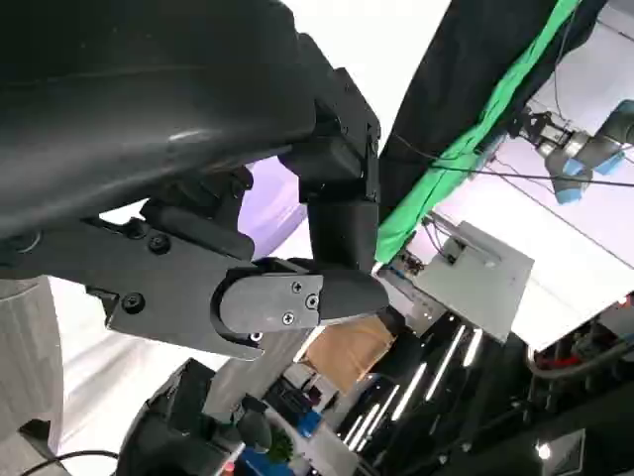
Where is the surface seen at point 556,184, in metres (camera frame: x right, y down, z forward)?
(0.772, -0.181, 1.277)

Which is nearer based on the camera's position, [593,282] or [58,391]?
[58,391]

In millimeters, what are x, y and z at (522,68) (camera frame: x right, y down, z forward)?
(379, -324, 731)

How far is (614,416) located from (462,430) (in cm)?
143.3

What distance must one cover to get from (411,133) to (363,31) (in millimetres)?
525

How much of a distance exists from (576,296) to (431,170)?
160.4 cm

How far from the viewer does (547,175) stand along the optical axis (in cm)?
183.6

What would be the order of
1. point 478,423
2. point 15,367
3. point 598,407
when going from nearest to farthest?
point 15,367
point 598,407
point 478,423

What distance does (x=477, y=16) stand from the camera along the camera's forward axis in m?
0.68

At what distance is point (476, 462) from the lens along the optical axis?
3026 mm

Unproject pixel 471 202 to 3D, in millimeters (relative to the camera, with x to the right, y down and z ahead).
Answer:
(796, -197, 2087)

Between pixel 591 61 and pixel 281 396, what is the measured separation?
4.40 m

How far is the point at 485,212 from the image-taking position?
206.4cm

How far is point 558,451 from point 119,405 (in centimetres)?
303.3

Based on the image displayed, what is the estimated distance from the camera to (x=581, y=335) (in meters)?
3.46

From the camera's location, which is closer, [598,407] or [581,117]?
[581,117]

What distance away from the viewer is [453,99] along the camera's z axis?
0.77m

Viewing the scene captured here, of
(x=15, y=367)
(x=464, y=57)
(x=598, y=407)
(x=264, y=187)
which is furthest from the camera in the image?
(x=598, y=407)

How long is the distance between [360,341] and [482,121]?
44.95 inches

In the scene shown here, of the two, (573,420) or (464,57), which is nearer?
(464,57)

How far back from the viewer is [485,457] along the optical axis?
295.5 centimetres

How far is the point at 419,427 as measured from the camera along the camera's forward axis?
14.488ft

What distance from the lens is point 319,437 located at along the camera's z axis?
4623 mm
